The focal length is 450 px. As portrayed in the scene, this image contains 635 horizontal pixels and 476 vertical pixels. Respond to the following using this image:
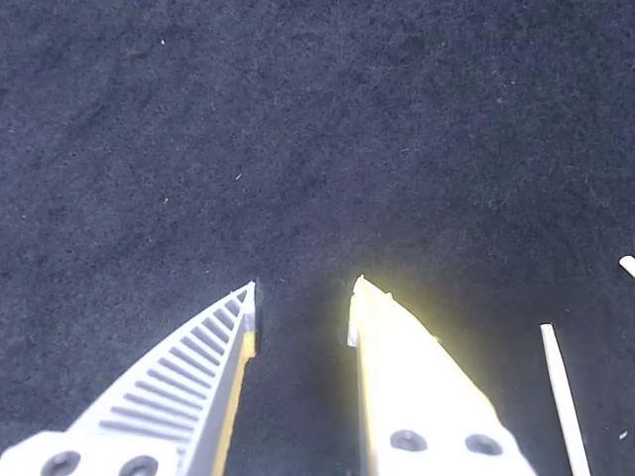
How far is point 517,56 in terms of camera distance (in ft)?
0.557

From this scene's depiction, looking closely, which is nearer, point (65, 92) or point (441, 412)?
point (441, 412)

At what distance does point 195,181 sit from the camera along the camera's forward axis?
0.523ft

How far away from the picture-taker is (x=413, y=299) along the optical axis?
0.537 ft

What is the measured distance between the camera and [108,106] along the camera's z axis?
0.158 metres

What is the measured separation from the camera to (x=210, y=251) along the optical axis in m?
0.159

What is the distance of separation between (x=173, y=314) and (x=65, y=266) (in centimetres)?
4.0

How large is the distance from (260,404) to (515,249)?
0.108 metres

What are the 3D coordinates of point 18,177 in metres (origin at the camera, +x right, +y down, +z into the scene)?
(-0.099, -0.019, 0.156)

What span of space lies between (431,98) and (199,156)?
0.087 metres

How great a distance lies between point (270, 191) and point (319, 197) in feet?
0.059

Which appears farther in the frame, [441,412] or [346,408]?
[346,408]

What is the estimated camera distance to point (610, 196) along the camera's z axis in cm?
17.1

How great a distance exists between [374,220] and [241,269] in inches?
2.00

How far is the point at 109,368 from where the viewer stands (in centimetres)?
15.5

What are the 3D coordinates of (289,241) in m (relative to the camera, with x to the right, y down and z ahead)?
(-0.006, 0.003, 0.161)

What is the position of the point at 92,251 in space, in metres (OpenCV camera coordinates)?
(-0.074, 0.007, 0.156)

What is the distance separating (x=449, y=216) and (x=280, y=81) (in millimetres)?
79

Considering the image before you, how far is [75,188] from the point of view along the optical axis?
157mm

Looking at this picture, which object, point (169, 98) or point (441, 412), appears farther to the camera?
point (169, 98)

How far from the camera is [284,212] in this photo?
0.528 ft
